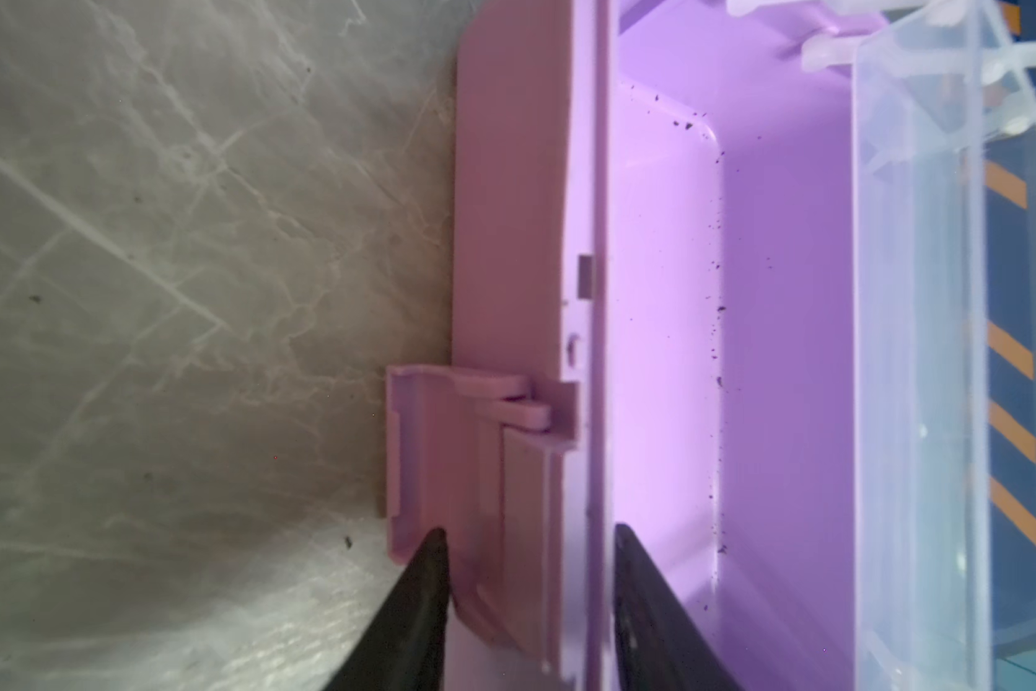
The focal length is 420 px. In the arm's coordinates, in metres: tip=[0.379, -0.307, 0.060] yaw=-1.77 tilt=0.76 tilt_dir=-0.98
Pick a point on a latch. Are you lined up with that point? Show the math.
Latch: pixel (441, 462)
Going straight down, the gripper lands at: (450, 493)
Gap right in the image ≈ -0.015 m
Gap up in the image ≈ 0.018 m
Image right, in the arm's axes = (cos(yaw), sin(yaw)) = (cos(-1.77), sin(-1.77)) = (-0.198, -0.980)
Image up, in the arm's axes = (-sin(yaw), cos(yaw)) = (0.980, -0.198)
Move = gap right × image right + gap up × image up = -0.015 × (-0.198, -0.980) + 0.018 × (0.980, -0.198) = (0.021, 0.011) m
Goal = tip + move = (0.379, -0.307) + (0.021, 0.011) = (0.400, -0.296) m
Distance to move = √(0.021² + 0.011²) = 0.024 m
Lined up (within 0.02 m)? 0.024 ≥ 0.02, so no
